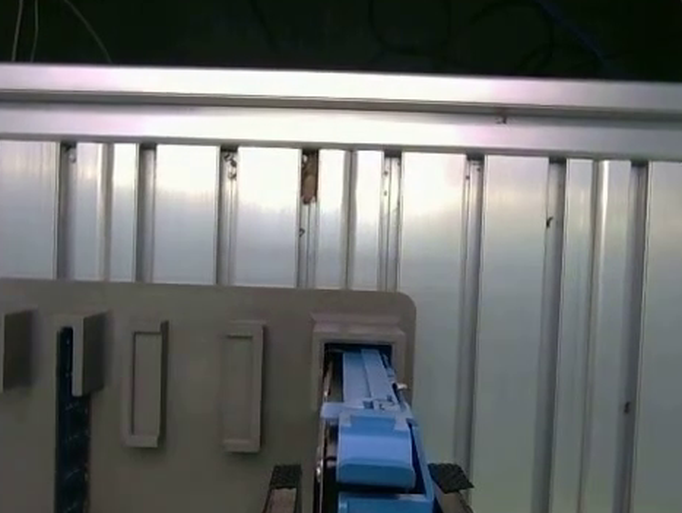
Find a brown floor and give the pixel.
No brown floor visible

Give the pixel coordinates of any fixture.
(x=193, y=304)

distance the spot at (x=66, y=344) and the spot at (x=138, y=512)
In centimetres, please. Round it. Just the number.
9

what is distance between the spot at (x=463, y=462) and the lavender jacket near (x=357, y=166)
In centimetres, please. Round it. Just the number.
Not in the image

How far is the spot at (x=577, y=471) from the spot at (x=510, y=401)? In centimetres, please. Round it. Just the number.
5

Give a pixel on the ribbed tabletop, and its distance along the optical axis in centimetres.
(x=621, y=348), 28 cm

